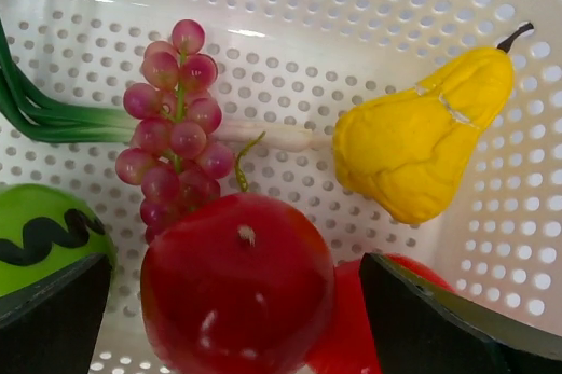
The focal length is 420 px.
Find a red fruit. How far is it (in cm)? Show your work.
Position in the image: (238, 275)
Edge pixels: (152, 344), (327, 248)
Apparent span = sqrt((327 - 152)^2 + (344 - 248)^2) = 200 px
Physical span: about 7.3 cm
Depth = focal length * physical span / apparent span = 420 * 7.3 / 200 = 15.3 cm
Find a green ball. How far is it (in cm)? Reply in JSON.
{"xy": [3, 238], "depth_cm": 16.5}
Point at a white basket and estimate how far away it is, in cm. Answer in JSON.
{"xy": [323, 27], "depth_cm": 23.8}
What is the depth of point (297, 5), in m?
0.227
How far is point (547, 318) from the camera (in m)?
0.175
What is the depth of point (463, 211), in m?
0.237
